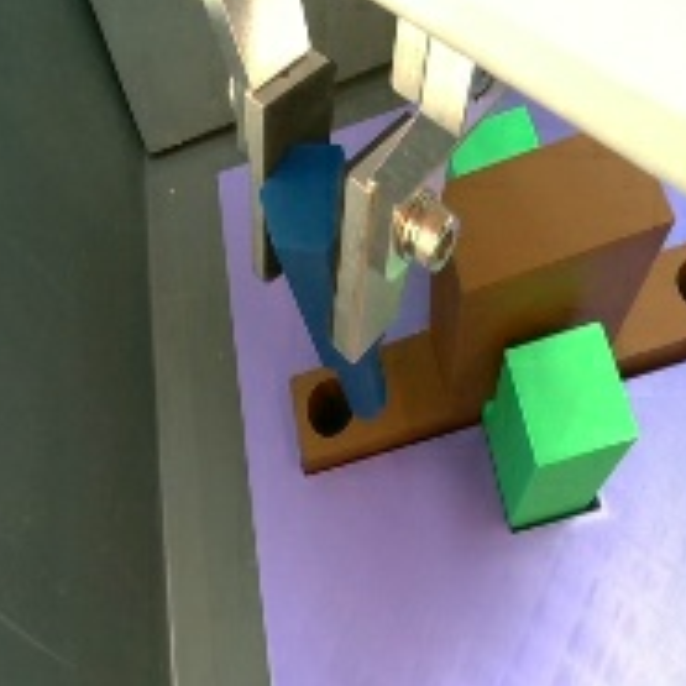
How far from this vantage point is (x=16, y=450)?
22.3 centimetres

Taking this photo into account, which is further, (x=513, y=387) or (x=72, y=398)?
(x=72, y=398)

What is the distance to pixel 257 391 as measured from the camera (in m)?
0.256

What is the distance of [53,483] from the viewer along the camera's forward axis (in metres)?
0.235

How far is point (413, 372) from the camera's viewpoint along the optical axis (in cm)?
24.0

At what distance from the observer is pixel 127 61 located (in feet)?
1.195

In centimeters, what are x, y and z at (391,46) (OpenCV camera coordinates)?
(2.9, -13.9, 37.8)

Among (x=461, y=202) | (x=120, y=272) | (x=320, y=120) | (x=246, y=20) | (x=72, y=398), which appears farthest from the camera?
(x=120, y=272)

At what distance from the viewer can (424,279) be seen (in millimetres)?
266

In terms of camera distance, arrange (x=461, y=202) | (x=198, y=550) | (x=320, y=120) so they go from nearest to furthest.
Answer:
(x=320, y=120) < (x=461, y=202) < (x=198, y=550)

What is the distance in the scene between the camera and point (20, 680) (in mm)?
195

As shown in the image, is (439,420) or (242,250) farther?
(242,250)

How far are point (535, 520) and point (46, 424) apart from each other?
0.204 meters

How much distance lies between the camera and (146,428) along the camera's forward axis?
0.306 m

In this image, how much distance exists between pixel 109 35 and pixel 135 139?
0.049m

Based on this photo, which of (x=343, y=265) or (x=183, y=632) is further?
(x=183, y=632)

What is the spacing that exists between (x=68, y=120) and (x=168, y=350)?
11.1 centimetres

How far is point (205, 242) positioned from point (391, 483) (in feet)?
0.600

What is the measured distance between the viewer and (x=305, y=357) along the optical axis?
0.848ft

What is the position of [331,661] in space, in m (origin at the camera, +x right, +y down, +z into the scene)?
(-0.004, 0.090, 0.212)

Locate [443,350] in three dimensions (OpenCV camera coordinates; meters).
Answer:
(0.036, 0.002, 0.218)

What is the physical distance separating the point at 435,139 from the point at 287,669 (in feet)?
0.523

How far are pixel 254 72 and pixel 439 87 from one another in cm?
4.9
